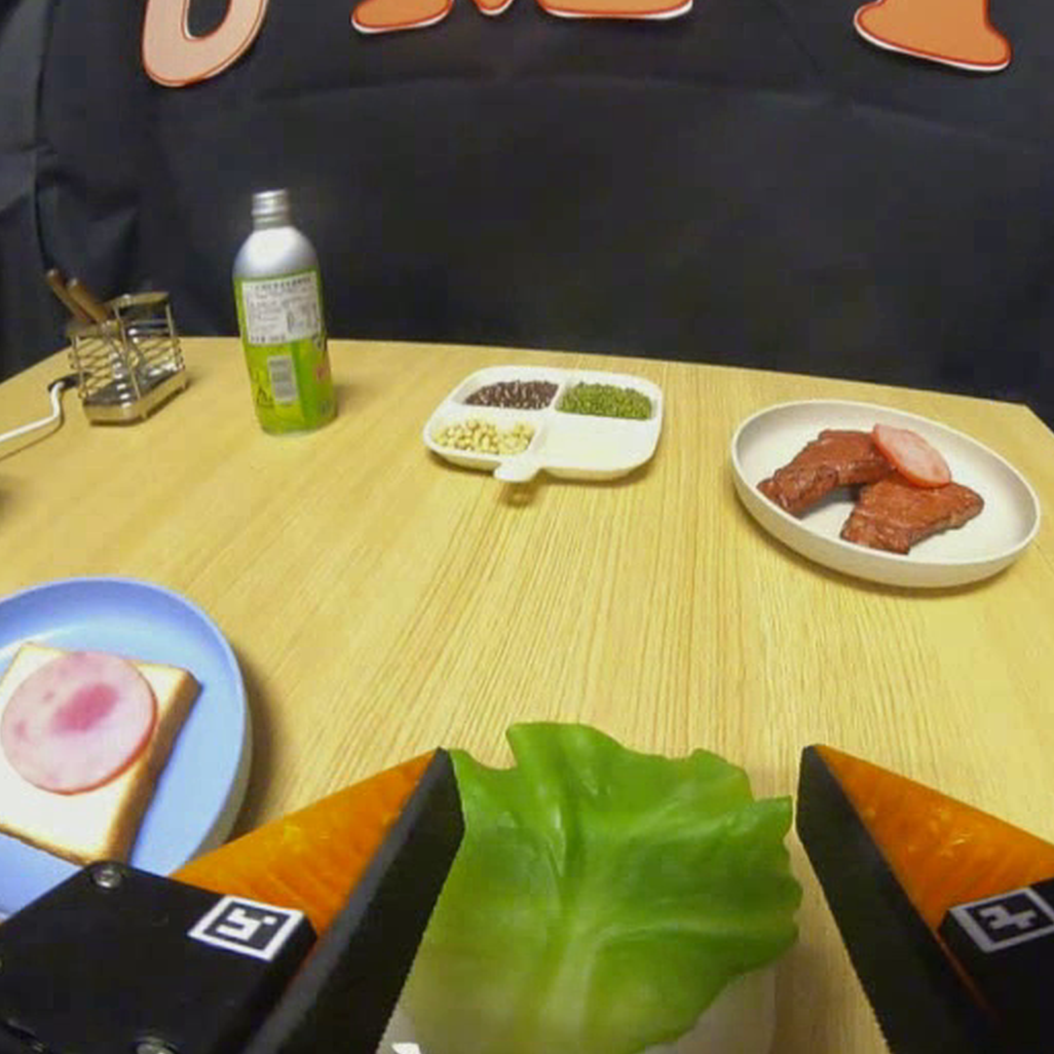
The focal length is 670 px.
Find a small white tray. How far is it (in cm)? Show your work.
Pixel: (588, 448)
Opposite edges: (424, 424), (662, 424)
Size in the image = 662 - 424 = 238 px
Physical size ~ 16.9 cm
Depth = focal length * physical size / size in the image = 670 * 16.9 / 238 = 47.6 cm
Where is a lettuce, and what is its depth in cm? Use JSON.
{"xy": [617, 900], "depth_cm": 14.9}
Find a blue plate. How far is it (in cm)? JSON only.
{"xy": [124, 617], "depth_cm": 24.3}
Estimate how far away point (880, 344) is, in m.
0.661
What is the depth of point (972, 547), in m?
0.373
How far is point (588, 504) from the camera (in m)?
0.405
